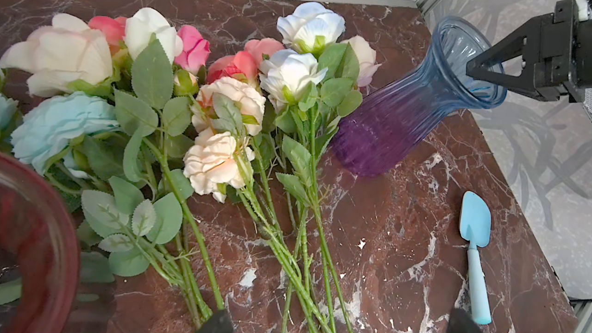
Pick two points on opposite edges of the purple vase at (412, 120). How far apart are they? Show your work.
Actual size ≈ 23.2 cm
Opposite edges: (358, 175), (489, 43)
Size in the image = √((489 − 358)² + (175 − 43)²) = 186 px
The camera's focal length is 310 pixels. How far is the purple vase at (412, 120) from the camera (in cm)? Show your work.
Distance = focal length × actual size ÷ size in the image = 310 × 23.2 ÷ 186 = 38.7 cm
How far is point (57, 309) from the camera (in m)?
0.109
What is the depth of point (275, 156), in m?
0.392
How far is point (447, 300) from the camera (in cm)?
46.7
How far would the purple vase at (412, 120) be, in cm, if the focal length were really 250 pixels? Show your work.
Distance = focal length × actual size ÷ size in the image = 250 × 23.2 ÷ 186 = 31.2 cm
